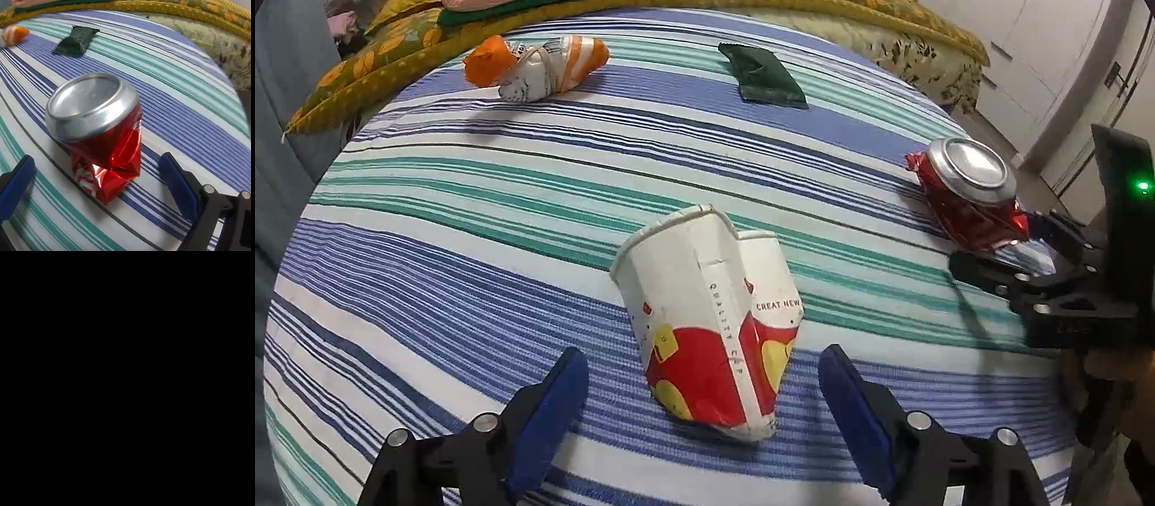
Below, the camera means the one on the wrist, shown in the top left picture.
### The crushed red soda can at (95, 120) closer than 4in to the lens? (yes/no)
Yes

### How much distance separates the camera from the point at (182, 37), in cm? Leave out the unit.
26.5

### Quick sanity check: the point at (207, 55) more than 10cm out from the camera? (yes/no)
Yes

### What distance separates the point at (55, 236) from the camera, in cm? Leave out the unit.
8.1

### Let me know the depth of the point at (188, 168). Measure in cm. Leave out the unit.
12.0

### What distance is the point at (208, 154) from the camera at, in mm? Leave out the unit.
128

